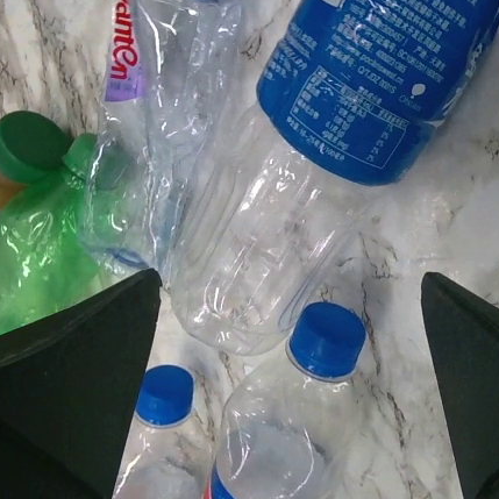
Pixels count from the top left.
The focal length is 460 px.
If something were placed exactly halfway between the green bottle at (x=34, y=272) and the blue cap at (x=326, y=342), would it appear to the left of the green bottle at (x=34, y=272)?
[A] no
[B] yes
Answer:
A
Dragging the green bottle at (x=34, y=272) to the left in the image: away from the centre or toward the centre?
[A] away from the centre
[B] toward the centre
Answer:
A
